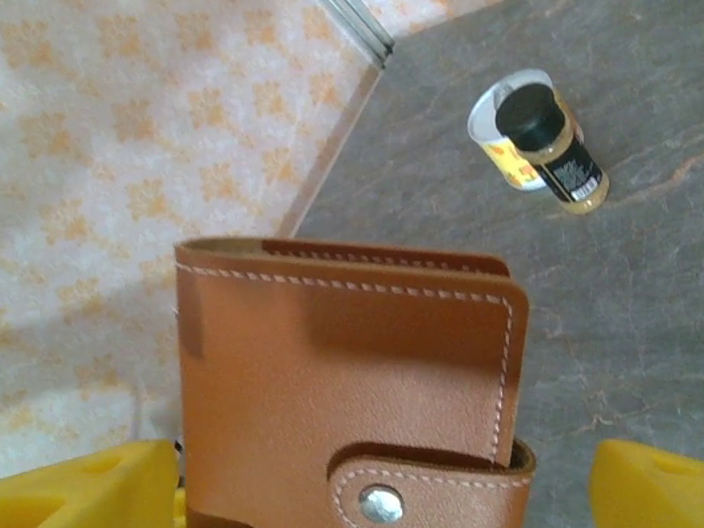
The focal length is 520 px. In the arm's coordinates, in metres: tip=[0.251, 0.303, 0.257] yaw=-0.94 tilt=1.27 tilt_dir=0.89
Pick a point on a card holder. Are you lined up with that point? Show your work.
Card holder: at (352, 380)
Where the gripper would land if it went straight down: (469, 501)
Offset right in the image ≈ -0.009 m
Offset up in the image ≈ 0.020 m
Image right, in the arm's axes = (cos(yaw), sin(yaw)) = (cos(-0.94), sin(-0.94)) = (0.590, -0.808)
Image up, in the arm's axes = (-sin(yaw), cos(yaw)) = (0.808, 0.590)
Move = offset right * image right + offset up * image up = -0.009 * (0.590, -0.808) + 0.020 * (0.808, 0.590) = (0.011, 0.019) m
Goal = tip + move = (0.251, 0.303) + (0.011, 0.019) = (0.262, 0.322) m
Length of the move = sqrt(0.011^2 + 0.019^2) = 0.022 m
Lined up (within 0.02 m)? 0.022 >= 0.02, so no
